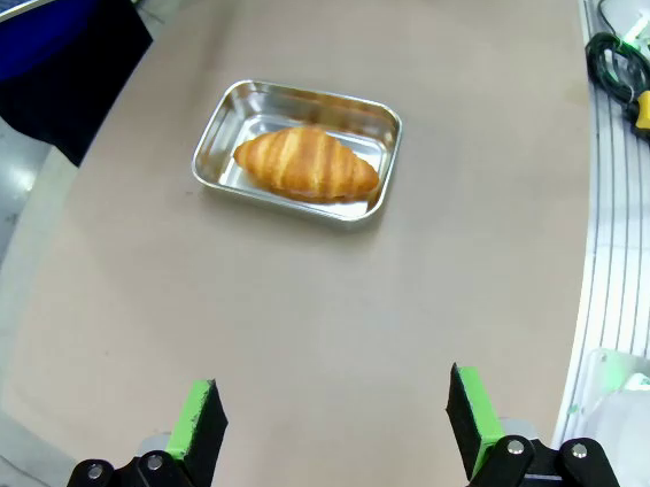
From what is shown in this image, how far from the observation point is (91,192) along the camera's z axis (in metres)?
0.445

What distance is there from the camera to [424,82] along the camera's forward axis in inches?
18.38

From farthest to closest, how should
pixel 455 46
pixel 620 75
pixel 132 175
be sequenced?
1. pixel 620 75
2. pixel 455 46
3. pixel 132 175

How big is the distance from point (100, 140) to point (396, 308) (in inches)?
16.16

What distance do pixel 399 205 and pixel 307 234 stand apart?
0.098 metres

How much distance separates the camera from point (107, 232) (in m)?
0.427

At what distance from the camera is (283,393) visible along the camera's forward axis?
1.198 feet

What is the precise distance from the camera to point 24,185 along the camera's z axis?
5.062 feet

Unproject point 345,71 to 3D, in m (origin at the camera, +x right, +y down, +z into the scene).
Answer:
(0.024, -0.208, 0.477)

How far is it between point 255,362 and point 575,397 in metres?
0.430

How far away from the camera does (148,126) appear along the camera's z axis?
469 mm

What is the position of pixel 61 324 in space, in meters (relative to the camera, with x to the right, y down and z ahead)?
(-0.296, 0.088, 0.398)

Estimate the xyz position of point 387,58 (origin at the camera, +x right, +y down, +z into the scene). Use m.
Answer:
(0.077, -0.231, 0.481)

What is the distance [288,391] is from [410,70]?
0.387m

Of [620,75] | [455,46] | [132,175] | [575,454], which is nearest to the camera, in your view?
[575,454]

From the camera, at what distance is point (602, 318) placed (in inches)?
19.76

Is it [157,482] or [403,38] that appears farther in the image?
[403,38]

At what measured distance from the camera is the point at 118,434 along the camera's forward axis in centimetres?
35.8

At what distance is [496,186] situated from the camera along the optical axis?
420mm

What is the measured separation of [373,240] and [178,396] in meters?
0.245

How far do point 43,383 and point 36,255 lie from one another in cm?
138.0

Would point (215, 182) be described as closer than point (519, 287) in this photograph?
No

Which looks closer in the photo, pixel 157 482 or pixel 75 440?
pixel 157 482
